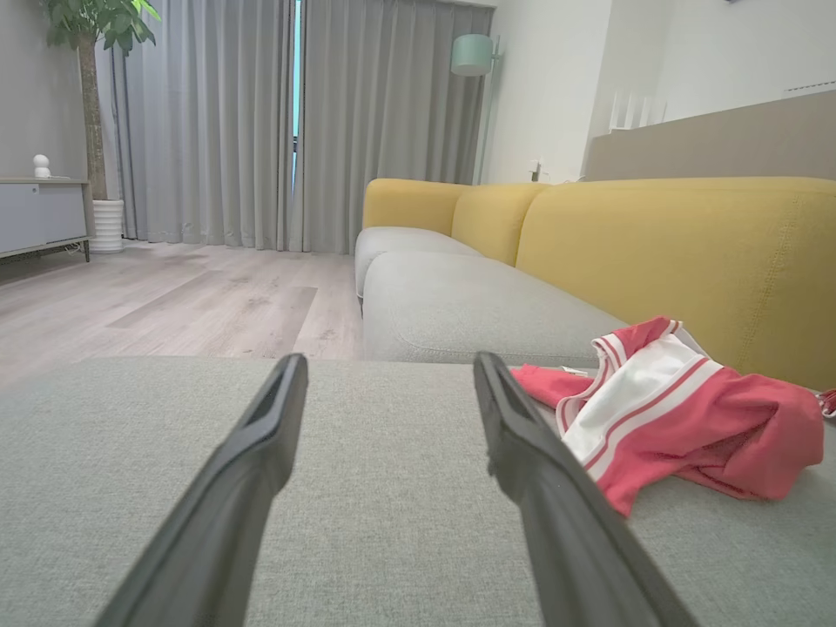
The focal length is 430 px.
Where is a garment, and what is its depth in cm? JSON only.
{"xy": [668, 416], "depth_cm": 30.2}
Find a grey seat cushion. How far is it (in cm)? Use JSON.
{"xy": [455, 306], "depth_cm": 87.1}
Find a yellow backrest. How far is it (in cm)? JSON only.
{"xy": [760, 258], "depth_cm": 69.2}
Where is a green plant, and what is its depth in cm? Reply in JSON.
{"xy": [118, 27], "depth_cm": 250.8}
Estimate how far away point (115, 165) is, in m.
3.46
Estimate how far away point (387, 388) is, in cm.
43.8
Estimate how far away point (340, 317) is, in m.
1.97
